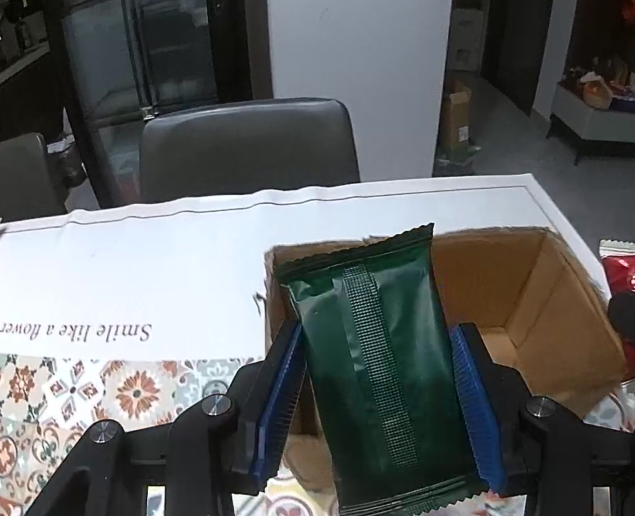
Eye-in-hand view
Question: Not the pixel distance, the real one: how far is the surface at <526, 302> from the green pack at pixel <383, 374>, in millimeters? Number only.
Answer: 285

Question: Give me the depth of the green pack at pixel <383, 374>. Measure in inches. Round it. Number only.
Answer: 5

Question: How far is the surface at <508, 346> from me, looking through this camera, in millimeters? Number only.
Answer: 373

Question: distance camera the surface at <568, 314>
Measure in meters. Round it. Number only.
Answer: 0.27

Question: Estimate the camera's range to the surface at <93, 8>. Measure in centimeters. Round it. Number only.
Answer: 104

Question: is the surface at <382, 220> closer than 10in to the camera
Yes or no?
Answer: no

